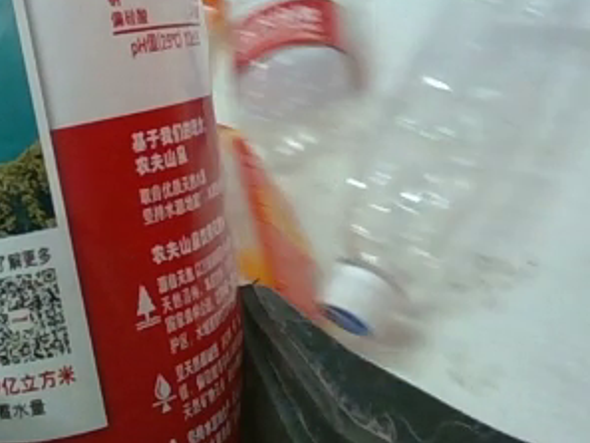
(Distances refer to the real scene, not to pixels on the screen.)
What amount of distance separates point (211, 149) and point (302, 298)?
0.30m

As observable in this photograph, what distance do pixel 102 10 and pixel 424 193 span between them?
382mm

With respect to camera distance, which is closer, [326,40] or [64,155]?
[64,155]

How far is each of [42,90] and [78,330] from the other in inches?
1.09

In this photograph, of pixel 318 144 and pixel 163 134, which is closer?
pixel 163 134

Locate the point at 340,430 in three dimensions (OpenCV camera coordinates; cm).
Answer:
(0.4, 2.0, 8.8)

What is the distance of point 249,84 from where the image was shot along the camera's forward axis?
50.8 centimetres

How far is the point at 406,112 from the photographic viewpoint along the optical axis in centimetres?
50.4

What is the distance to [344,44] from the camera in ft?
1.72

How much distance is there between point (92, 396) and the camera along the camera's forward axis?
0.10 meters

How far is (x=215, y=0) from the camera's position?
621 mm

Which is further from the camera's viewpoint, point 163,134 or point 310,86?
point 310,86

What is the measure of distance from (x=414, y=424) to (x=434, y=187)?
38.4 cm

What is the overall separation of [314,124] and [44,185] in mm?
422

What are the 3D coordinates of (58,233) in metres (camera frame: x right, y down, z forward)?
(-0.026, 0.001, 0.094)

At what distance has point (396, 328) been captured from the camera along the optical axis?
0.43 metres

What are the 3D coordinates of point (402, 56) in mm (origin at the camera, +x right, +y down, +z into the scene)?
(60, -98, 534)

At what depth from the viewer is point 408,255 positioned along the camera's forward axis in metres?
0.45

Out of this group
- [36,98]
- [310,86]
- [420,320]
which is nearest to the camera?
[36,98]

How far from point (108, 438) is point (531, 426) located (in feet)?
1.00

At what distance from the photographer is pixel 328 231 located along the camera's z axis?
47.6 centimetres

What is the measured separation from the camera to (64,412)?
97 mm

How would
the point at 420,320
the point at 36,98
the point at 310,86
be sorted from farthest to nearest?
the point at 310,86 → the point at 420,320 → the point at 36,98
